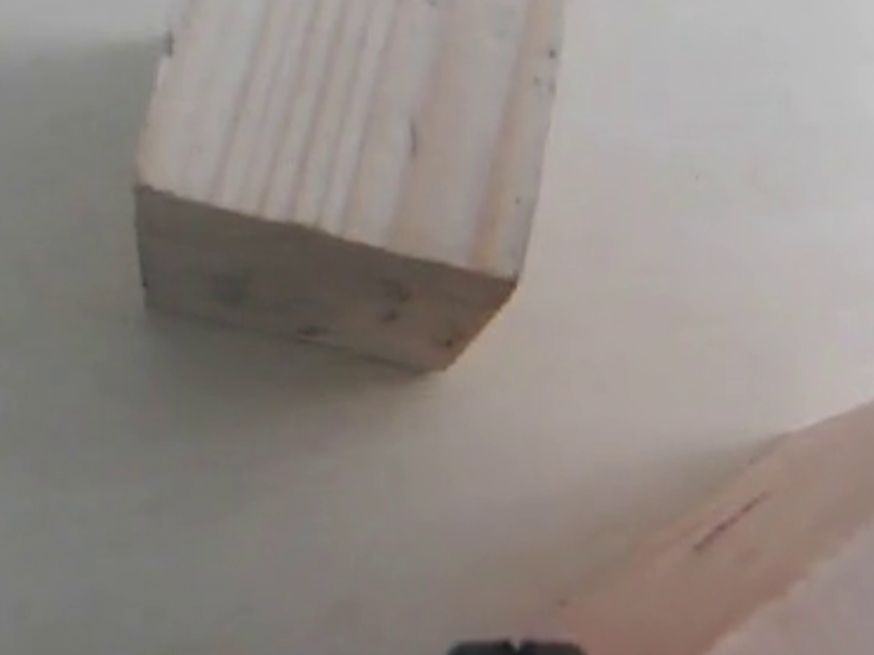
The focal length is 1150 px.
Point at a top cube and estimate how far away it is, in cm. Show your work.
Position in the image: (344, 146)
Edge pixels: (161, 78), (541, 164)
Size in the image = √((541 − 161)² + (164 − 78)²) = 390 px
Real size ≈ 4.8 cm
Distance from the camera = focal length × real size ÷ size in the image = 1150 × 4.8 ÷ 390 = 14.2 cm
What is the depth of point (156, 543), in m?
0.175
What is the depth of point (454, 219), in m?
0.146
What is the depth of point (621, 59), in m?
0.216
